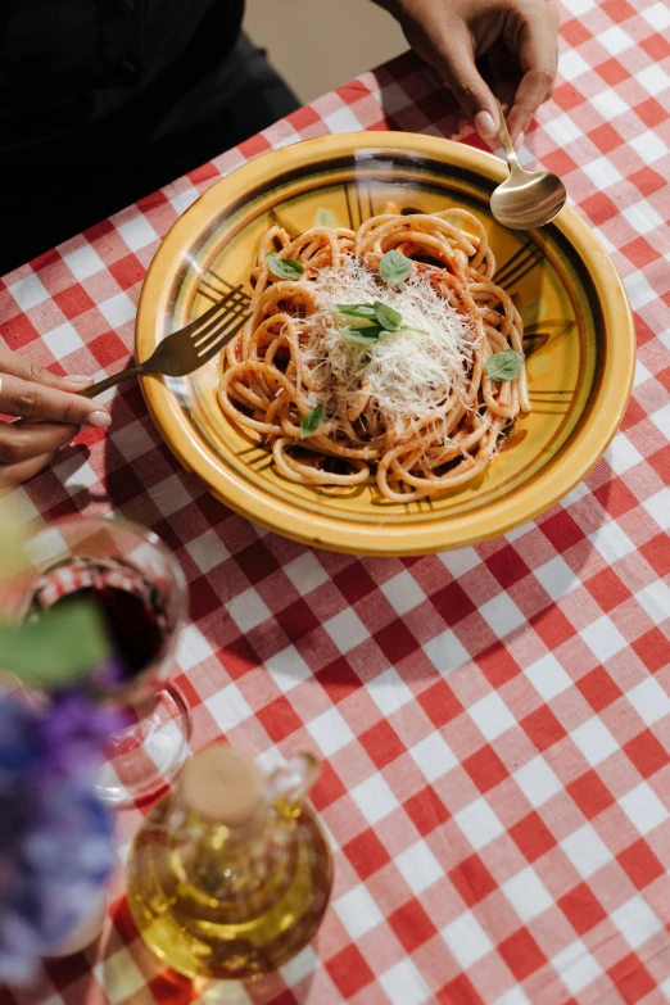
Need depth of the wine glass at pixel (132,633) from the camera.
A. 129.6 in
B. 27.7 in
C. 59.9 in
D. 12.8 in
B.
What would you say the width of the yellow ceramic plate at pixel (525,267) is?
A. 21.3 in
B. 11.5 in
B.
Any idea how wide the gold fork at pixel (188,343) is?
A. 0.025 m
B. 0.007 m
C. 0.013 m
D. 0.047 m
A.
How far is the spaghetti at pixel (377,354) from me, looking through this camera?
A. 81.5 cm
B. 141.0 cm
A.
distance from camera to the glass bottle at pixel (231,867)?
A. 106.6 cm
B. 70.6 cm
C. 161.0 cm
B.
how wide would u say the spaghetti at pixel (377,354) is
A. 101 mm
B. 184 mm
B.
